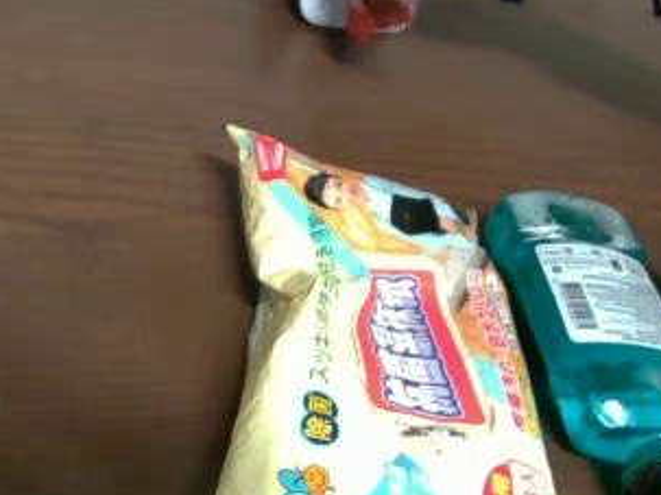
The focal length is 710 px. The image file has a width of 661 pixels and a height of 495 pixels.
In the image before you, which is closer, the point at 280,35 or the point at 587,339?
the point at 587,339

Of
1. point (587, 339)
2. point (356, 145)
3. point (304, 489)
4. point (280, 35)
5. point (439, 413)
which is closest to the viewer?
point (304, 489)

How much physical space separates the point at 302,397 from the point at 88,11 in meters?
0.324

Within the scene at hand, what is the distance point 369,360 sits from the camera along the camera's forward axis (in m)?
0.235

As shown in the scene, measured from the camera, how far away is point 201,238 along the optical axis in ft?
1.042

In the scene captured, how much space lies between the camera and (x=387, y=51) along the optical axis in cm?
49.3

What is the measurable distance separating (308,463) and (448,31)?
0.424m

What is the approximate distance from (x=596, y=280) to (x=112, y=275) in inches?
8.03

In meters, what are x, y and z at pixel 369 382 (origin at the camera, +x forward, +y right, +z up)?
(0.227, 0.012, -0.043)

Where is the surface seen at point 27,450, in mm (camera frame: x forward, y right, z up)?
(226, -100, -67)

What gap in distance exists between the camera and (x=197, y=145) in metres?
0.364

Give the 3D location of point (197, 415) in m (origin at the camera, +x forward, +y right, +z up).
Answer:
(0.253, -0.049, -0.061)

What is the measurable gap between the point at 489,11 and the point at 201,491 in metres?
0.484

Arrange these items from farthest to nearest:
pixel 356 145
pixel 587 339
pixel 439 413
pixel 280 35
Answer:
pixel 280 35 → pixel 356 145 → pixel 587 339 → pixel 439 413

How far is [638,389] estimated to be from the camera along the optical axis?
276mm

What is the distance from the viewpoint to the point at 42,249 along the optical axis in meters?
0.287

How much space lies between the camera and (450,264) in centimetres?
29.6

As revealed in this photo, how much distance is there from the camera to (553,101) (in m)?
0.504

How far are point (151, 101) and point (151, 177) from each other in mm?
64

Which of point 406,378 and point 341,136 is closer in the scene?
point 406,378

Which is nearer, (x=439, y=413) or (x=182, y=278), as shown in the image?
(x=439, y=413)

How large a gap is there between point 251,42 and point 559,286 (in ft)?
0.839

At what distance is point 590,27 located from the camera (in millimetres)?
624
